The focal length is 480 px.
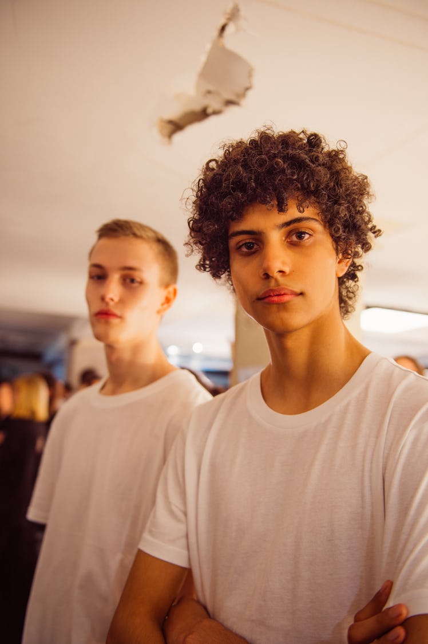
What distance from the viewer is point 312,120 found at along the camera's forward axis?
2664 millimetres

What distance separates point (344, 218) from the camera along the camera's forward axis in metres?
1.14

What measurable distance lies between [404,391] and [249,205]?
540 mm

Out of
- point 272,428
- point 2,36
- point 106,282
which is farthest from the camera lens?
point 2,36

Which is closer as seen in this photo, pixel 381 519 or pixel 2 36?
pixel 381 519

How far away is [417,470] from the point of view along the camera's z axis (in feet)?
2.68

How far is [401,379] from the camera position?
0.95m

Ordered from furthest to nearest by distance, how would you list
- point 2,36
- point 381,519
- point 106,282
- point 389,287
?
1. point 389,287
2. point 2,36
3. point 106,282
4. point 381,519

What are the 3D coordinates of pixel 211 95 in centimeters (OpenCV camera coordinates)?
(-1, -119, 252)

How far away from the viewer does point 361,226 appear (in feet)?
3.98

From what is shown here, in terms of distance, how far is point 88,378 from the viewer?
570 cm

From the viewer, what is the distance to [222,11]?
1.93 metres

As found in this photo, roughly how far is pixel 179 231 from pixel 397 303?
3.90m

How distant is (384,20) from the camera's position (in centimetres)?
193

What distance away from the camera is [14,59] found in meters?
2.29

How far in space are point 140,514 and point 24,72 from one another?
2.17 metres

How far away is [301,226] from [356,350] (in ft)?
1.01

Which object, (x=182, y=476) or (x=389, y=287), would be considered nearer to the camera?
(x=182, y=476)

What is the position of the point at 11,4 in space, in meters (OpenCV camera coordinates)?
(-0.83, -1.29, 1.95)

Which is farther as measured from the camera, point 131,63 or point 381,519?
point 131,63

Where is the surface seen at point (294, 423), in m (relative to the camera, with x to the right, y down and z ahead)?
(0.17, 0.22, 1.04)

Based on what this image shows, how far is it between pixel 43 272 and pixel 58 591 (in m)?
5.47

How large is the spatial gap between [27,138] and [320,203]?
2569 mm
